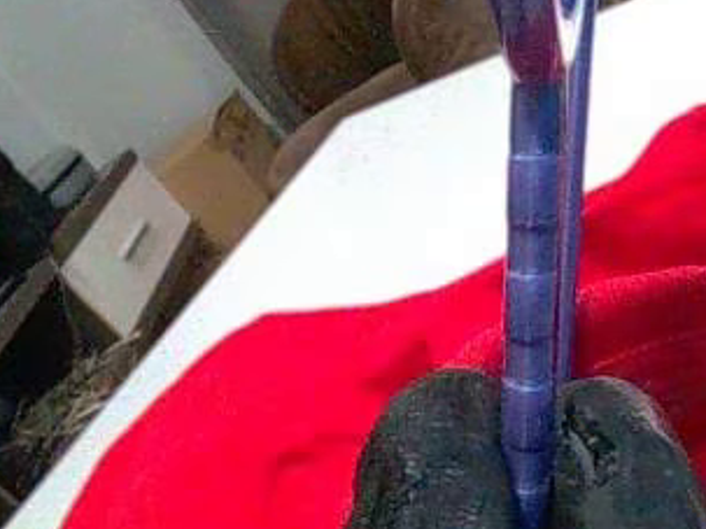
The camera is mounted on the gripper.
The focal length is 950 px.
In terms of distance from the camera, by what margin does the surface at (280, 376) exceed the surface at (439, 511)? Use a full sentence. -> The distance from the camera to the surface at (280, 376) exceeds that to the surface at (439, 511) by 385 mm.
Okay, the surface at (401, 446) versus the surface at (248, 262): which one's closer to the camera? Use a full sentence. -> Between the surface at (401, 446) and the surface at (248, 262), the lens is nearest to the surface at (401, 446).
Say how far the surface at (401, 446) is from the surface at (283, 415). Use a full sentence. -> The direct distance between the surface at (401, 446) and the surface at (283, 415) works out to 330 mm.
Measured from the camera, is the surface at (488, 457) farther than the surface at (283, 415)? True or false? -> False
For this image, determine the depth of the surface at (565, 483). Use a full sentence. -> The depth of the surface at (565, 483) is 75 mm.
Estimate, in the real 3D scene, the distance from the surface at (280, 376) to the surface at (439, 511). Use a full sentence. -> The surface at (280, 376) and the surface at (439, 511) sit about 389 mm from each other.
